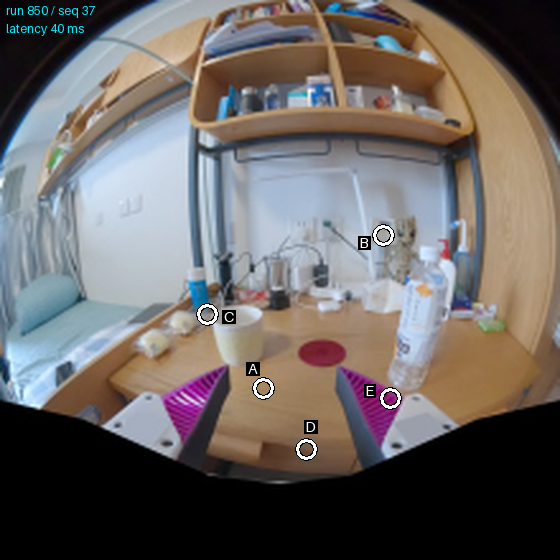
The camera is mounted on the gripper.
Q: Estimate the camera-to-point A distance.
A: The depth is 311 millimeters.
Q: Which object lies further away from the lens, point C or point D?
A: The more distant is point C.
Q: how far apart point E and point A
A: It comes to 256 millimeters.
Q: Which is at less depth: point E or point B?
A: Point E is the nearer one.
